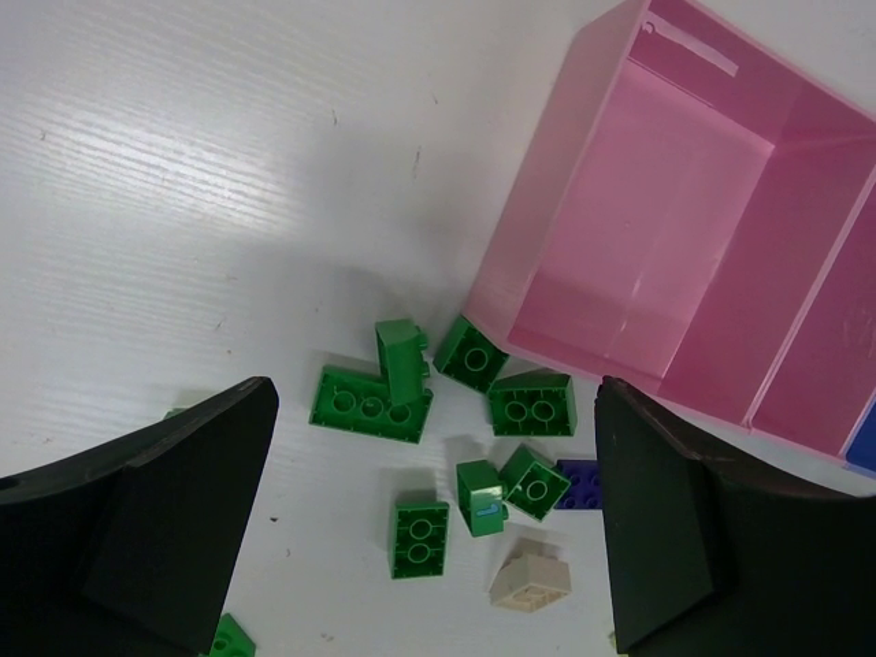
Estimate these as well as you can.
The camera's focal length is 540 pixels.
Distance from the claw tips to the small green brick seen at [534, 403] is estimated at 171 mm.
